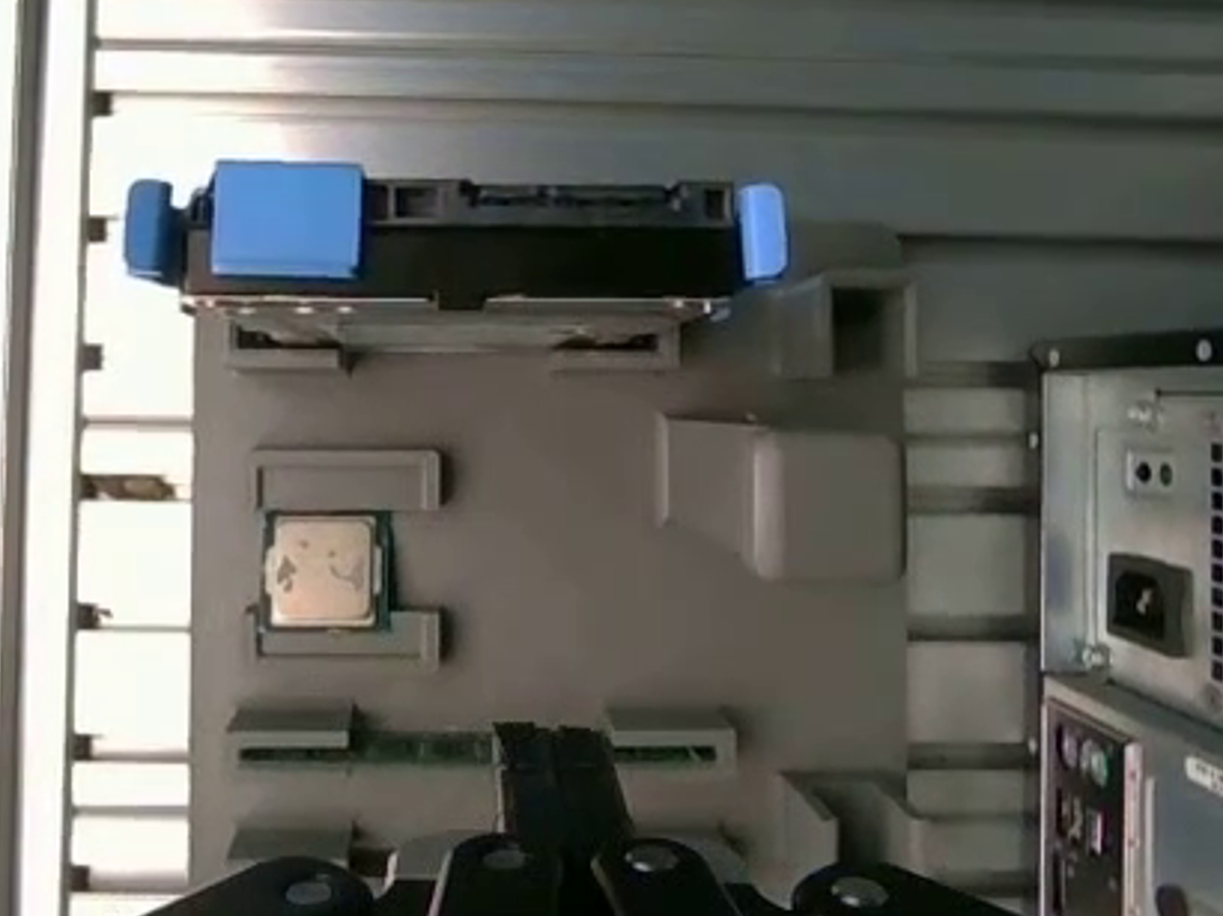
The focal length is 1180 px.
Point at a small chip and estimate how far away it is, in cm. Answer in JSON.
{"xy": [323, 559], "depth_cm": 34.8}
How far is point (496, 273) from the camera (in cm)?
21.4
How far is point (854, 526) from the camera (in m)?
0.223
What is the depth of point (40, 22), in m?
0.374
